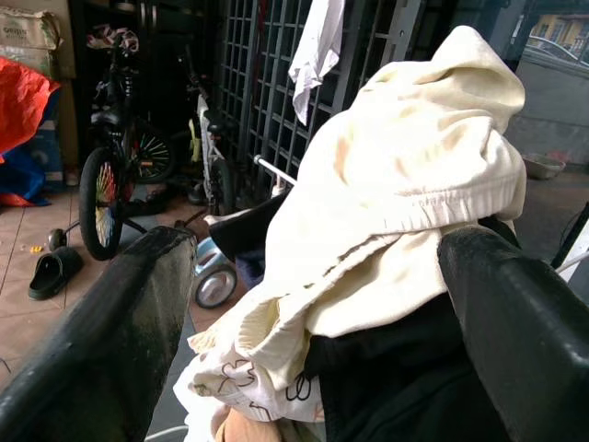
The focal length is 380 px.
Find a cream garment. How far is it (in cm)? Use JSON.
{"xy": [416, 163], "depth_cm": 21.7}
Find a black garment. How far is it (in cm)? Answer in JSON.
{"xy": [399, 381], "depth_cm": 20.6}
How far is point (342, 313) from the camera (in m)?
0.212
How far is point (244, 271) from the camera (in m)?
0.378
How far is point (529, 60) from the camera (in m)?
0.972
